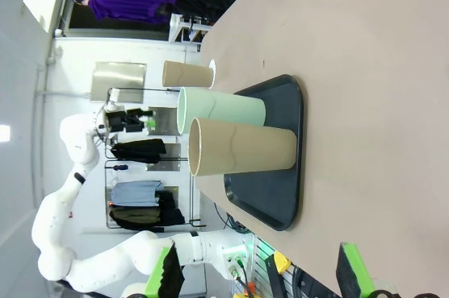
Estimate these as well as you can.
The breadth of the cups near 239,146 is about 71 millimeters.
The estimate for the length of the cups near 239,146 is 168 millimeters.
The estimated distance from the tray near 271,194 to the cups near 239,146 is 156 millimeters.
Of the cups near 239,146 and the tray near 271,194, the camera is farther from the tray.
